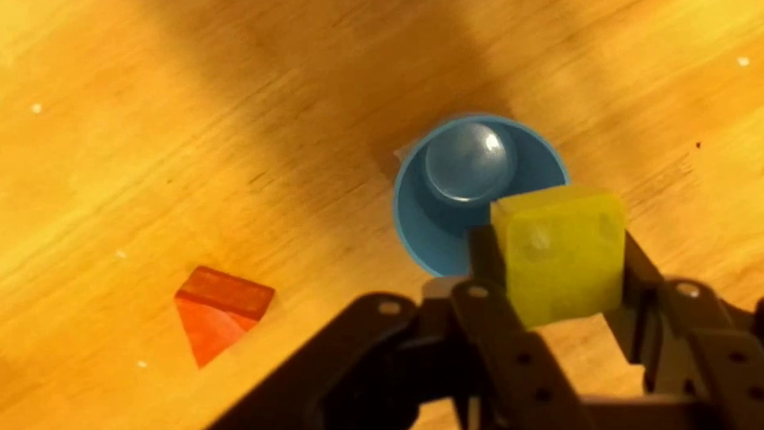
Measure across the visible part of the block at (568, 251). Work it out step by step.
Physical span ≈ 3.1 cm
Endpoints: (506, 264), (624, 240)
Span in pixels = sqrt((624 - 506)^2 + (264 - 240)^2) = 120 px
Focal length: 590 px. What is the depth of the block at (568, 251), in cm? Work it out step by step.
Depth = focal length * physical span / span in pixels = 590 * 3.1 / 120 = 15.2 cm
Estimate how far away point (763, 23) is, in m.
0.340
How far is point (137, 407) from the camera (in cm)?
40.7
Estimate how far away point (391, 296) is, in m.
0.121
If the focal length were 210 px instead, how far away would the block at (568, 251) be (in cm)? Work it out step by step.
Depth = focal length * physical span / span in pixels = 210 * 3.1 / 120 = 5.4 cm
